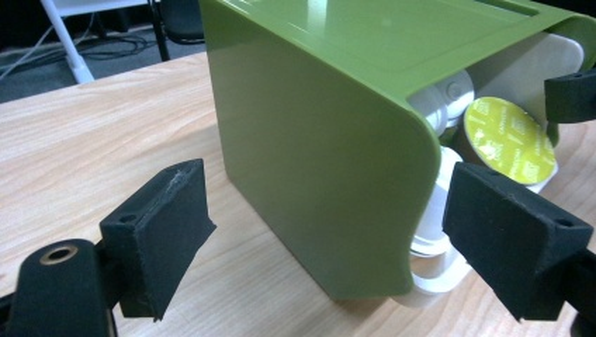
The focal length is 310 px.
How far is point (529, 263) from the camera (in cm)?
6.7
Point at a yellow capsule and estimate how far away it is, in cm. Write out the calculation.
Location: (509, 138)
Opposite edges: (462, 119), (556, 163)
Span in the image = √((556 - 462)² + (163 - 119)²) = 104 px
True span ≈ 5.6 cm
Distance from the camera = focal length · true span / span in the image = 310 · 5.6 / 104 = 16.7 cm
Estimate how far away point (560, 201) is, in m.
0.234
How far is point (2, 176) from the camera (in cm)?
22.1
